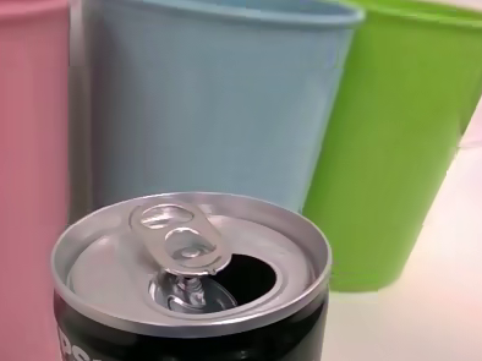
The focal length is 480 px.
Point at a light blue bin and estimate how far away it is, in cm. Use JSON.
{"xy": [171, 82], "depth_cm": 23.5}
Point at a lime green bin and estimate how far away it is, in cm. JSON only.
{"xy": [406, 93], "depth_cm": 32.1}
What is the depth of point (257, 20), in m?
0.21
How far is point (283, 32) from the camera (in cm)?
22.0
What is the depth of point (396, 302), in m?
0.41
